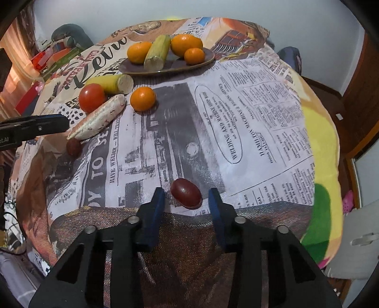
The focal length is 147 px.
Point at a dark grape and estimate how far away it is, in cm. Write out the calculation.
Position in the image: (186, 193)
Edges: (177, 202), (195, 185)
Size in the image = sqrt((195 - 177)**2 + (202 - 185)**2) = 25 px
Actual size ~ 2.1 cm
Distance = focal length * actual size / size in the image = 147 * 2.1 / 25 = 12.3 cm
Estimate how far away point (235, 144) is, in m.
0.142
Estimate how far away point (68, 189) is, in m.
0.116
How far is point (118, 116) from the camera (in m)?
0.178
